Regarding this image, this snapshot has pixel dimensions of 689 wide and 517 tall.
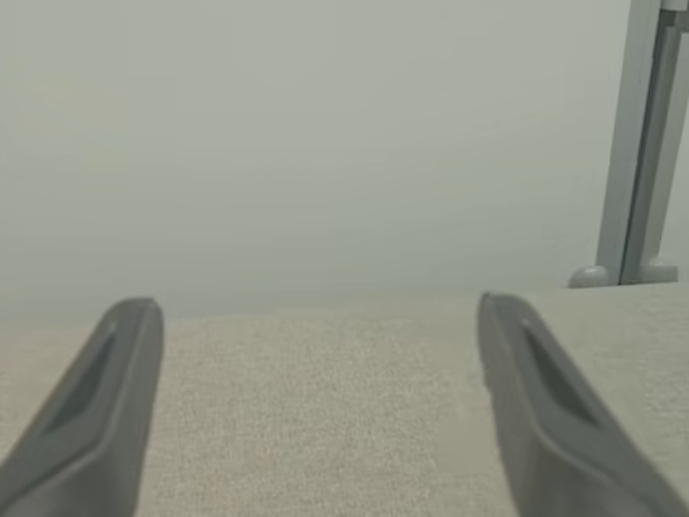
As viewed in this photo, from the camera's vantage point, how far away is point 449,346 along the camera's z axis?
1.422 feet

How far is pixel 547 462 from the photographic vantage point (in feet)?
0.267

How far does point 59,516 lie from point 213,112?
64.7 centimetres

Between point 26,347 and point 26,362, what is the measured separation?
0.073 feet

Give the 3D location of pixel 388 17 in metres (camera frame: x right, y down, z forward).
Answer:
(0.038, -0.208, 0.682)

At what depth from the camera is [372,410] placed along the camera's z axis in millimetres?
378

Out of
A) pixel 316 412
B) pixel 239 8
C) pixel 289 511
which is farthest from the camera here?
pixel 239 8

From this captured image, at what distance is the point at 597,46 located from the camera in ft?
2.344

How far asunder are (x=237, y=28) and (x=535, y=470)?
0.635 m

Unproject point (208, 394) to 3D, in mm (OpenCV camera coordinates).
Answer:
(-69, 69, 399)

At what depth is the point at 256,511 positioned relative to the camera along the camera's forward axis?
0.317 metres

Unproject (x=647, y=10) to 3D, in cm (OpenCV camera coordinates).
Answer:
(27.1, -22.3, 70.9)

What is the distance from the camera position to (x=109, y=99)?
26.73 inches

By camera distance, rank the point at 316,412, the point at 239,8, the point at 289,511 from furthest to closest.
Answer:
the point at 239,8 → the point at 316,412 → the point at 289,511

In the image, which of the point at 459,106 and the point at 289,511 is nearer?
the point at 289,511

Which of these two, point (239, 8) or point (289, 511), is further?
point (239, 8)

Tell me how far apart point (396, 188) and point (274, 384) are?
37.6 centimetres

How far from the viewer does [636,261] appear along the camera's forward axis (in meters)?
0.823

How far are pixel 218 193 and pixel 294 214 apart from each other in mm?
74

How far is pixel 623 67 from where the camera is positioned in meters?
0.728

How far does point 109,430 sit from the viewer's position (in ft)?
0.266

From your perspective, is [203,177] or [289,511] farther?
[203,177]

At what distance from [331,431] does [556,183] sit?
47.8cm
